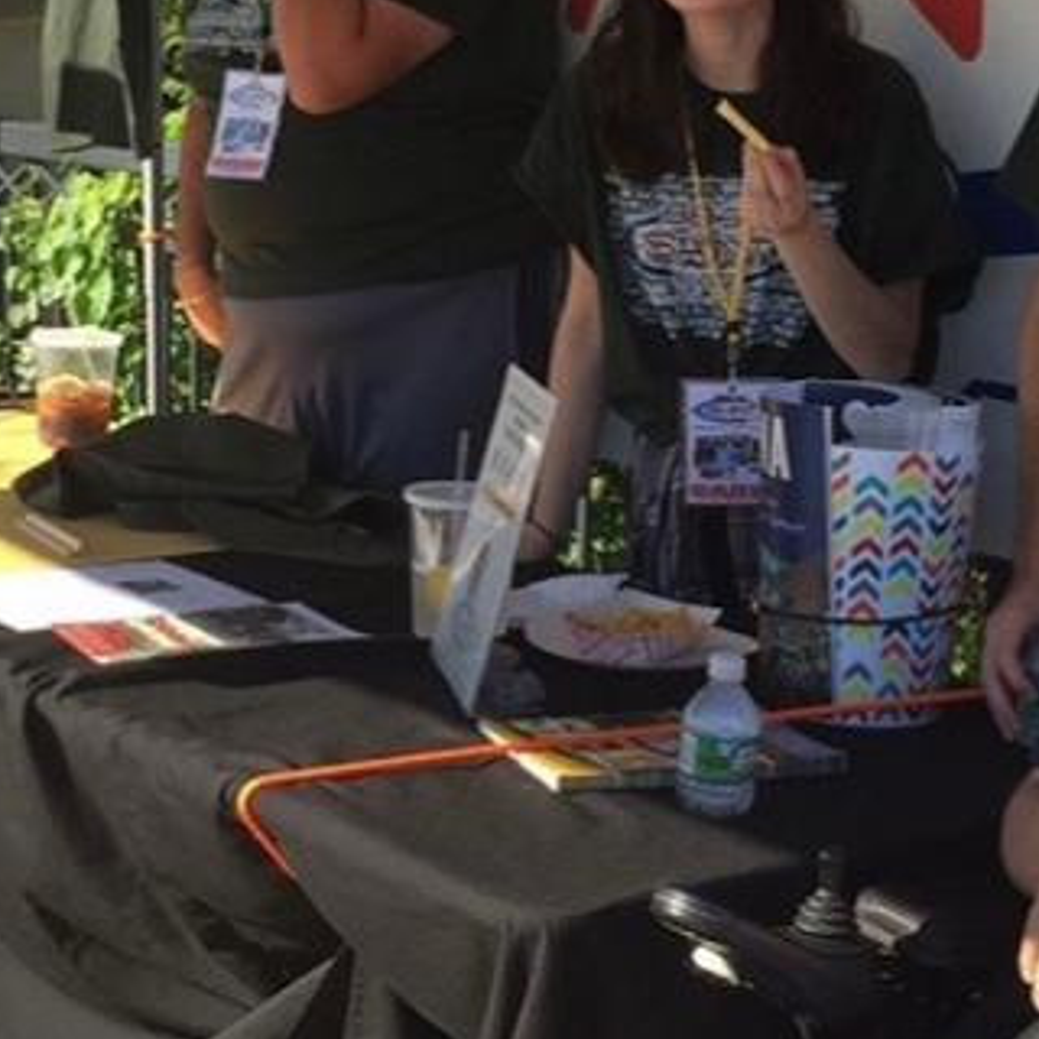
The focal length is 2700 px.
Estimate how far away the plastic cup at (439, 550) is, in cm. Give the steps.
Endpoints: (457, 480), (417, 638)
True size ≈ 15.5 cm
Apparent size = √((457 - 417)² + (638 - 480)²) = 163 px
Depth = focal length × true size / apparent size = 2700 × 15.5 / 163 = 256.7 cm
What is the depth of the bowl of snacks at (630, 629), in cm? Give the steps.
Endpoints: (563, 623), (714, 633)
True size ≈ 14.2 cm
Apparent size = √((714 - 563)² + (633 - 623)²) = 151 px
Depth = focal length × true size / apparent size = 2700 × 14.2 / 151 = 253.9 cm
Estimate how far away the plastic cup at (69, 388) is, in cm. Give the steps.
Endpoints: (68, 326), (68, 448)
True size ≈ 15.7 cm
Apparent size = 448 - 326 = 122 px
Depth = focal length × true size / apparent size = 2700 × 15.7 / 122 = 347.5 cm
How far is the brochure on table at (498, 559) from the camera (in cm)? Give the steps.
Endpoints: (537, 381), (450, 691)
True size ≈ 27.9 cm
Apparent size = √((537 - 450)² + (691 - 381)²) = 322 px
Depth = focal length × true size / apparent size = 2700 × 27.9 / 322 = 233.9 cm
